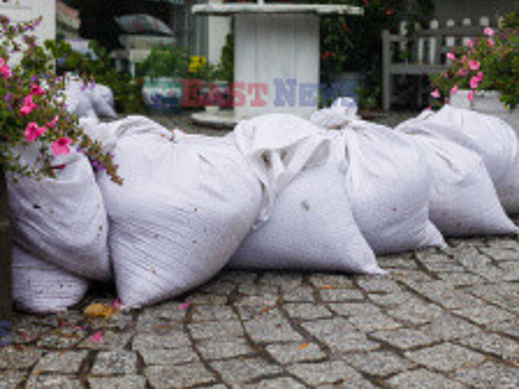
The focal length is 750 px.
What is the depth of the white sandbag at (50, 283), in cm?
220.7
